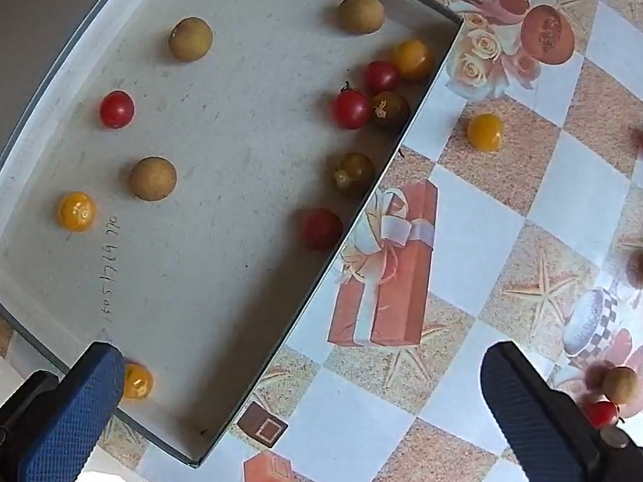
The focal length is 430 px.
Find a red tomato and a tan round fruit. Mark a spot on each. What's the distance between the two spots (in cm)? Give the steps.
Red tomato: at (351, 104), depth: about 22.2 cm
Tan round fruit: at (152, 179), depth: about 21.8 cm
Offset across the image: about 11.5 cm
Depth offset = 22.2 - 21.8 = 0.4 cm
Total distance = sqrt(offset across the image^2 + depth offset^2) = sqrt(11.5^2 + 0.4^2) = 11.5 cm
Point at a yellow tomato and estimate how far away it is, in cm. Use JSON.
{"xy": [75, 210], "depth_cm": 22.5}
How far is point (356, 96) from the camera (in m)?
0.22
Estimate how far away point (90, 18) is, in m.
0.23
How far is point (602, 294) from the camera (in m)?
0.22
